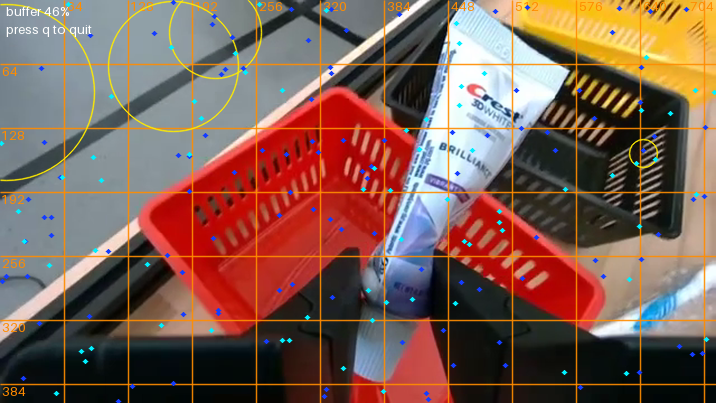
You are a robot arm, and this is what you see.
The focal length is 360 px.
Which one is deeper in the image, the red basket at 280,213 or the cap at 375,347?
The red basket.

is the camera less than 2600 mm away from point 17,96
Yes.

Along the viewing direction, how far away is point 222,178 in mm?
About 149 mm.

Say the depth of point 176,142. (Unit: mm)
About 1190 mm.

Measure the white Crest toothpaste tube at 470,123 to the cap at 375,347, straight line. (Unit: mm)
About 63 mm.

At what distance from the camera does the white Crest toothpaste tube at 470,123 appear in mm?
About 86 mm.

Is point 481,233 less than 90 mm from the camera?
No.

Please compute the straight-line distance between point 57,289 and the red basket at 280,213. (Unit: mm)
About 101 mm.

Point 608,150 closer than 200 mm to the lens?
No.

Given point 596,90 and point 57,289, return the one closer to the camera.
Point 57,289.

